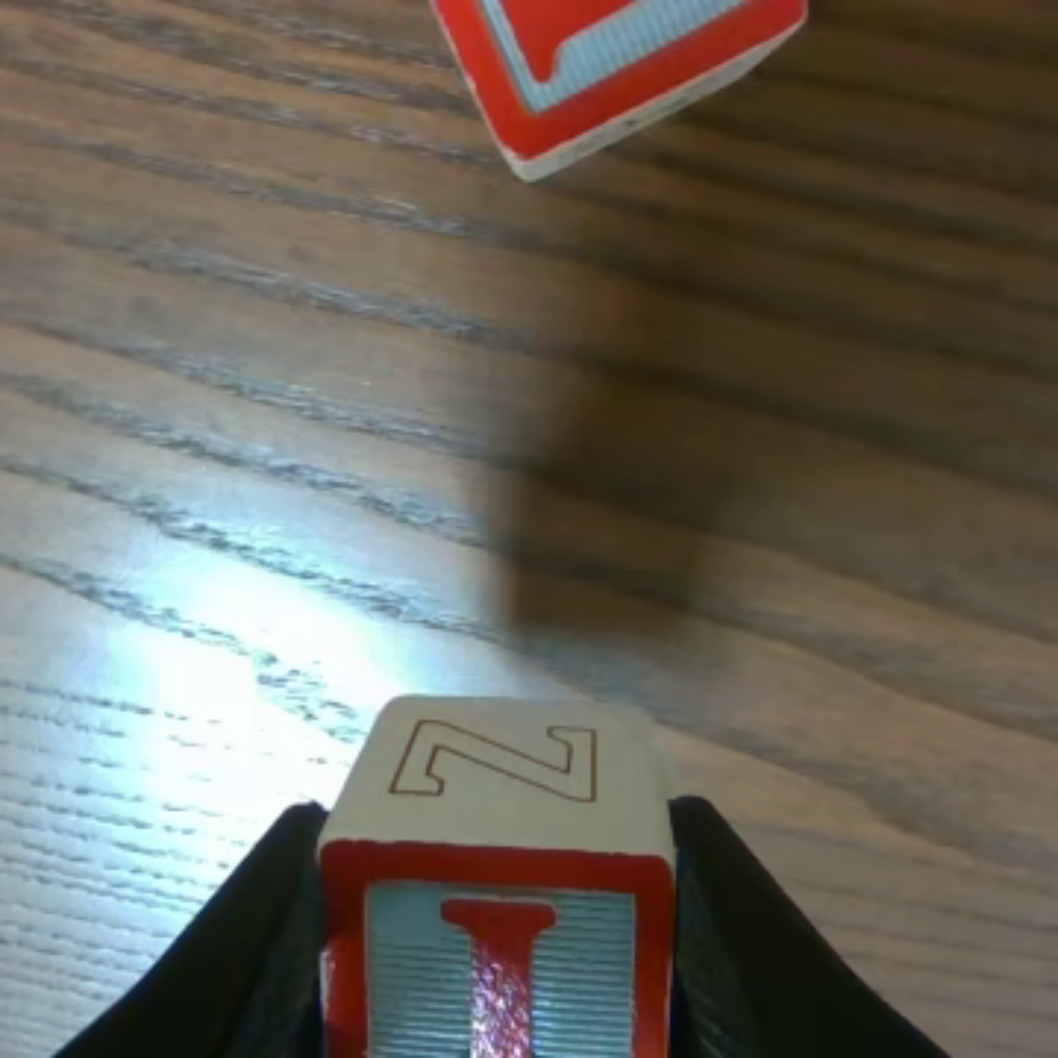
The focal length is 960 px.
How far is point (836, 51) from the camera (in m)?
0.111
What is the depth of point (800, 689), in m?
0.134
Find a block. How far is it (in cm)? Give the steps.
Position in the image: (498, 850)
Opposite edges: (324, 878), (674, 878)
Size in pixels = 674 - 324 = 350 px
Real size ~ 2.8 cm
Depth = focal length * real size / size in pixels = 960 * 2.8 / 350 = 7.7 cm
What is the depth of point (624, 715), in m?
0.100
